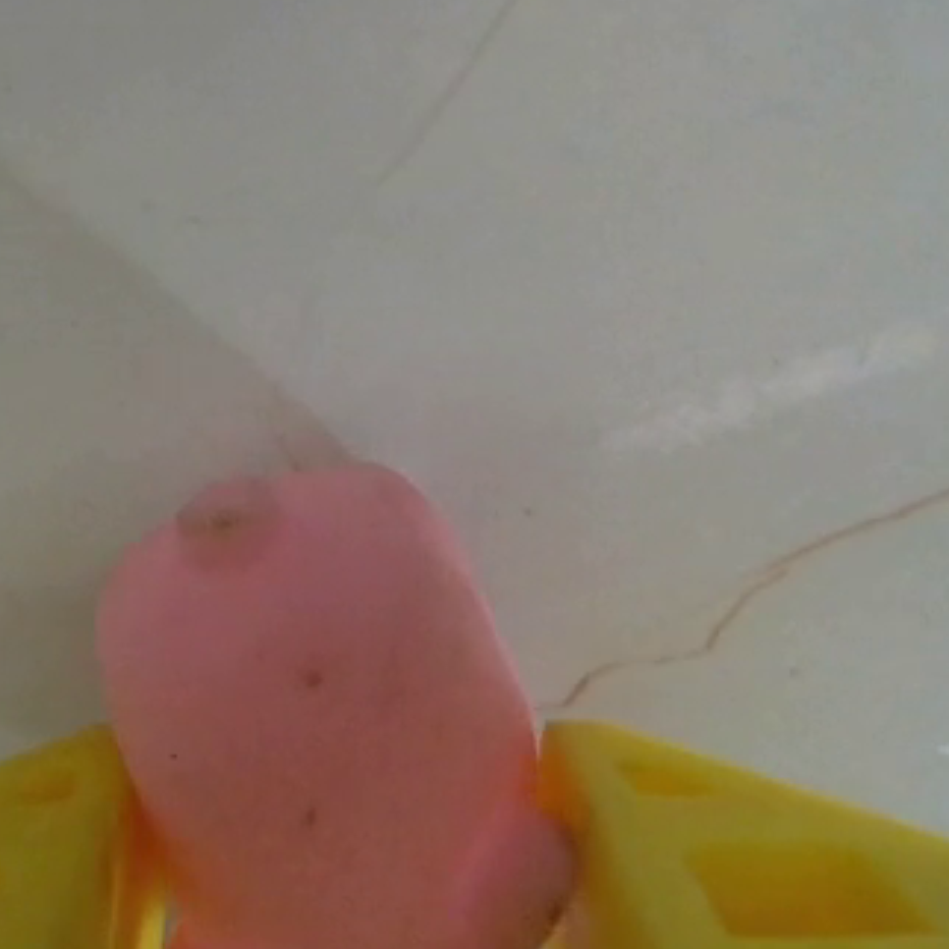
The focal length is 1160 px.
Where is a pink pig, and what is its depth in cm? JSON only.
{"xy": [313, 694], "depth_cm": 7.3}
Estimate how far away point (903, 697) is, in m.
0.107
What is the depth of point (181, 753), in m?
0.074
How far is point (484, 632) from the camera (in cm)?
7.9
